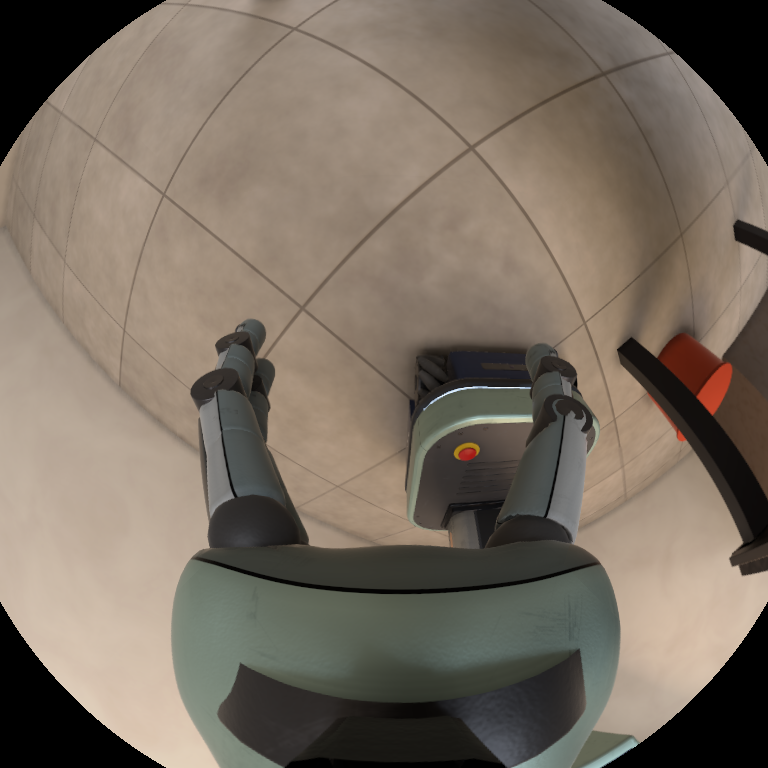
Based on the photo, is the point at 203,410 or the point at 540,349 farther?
the point at 540,349

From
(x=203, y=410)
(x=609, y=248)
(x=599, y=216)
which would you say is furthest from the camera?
(x=609, y=248)

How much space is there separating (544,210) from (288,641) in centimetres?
65.0

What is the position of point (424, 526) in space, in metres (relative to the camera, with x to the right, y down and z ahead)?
(0.110, 0.386, 0.646)

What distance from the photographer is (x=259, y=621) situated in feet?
0.068

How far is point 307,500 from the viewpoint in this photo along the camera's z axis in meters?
1.070

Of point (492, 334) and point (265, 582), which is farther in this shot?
point (492, 334)

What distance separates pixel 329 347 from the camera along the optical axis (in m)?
0.624

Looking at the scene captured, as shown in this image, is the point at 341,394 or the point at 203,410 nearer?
the point at 203,410

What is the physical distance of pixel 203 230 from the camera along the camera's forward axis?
0.444m

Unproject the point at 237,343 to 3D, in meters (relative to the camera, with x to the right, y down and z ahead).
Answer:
(-0.059, -0.016, 0.095)

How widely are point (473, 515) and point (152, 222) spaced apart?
1092 millimetres

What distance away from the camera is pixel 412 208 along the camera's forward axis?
17.10 inches

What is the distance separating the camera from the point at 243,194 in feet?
1.332

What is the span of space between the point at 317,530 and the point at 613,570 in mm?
1932

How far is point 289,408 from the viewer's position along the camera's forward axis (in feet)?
2.447

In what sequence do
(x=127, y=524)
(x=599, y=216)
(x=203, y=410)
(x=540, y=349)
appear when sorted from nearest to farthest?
1. (x=203, y=410)
2. (x=540, y=349)
3. (x=599, y=216)
4. (x=127, y=524)

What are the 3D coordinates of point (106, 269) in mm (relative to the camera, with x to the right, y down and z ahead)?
(-890, -367, 457)

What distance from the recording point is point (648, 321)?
50.7 centimetres

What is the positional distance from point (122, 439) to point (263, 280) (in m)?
0.887

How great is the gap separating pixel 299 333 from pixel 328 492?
69.8 cm

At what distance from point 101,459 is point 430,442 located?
1142 millimetres

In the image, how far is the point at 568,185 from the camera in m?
0.357
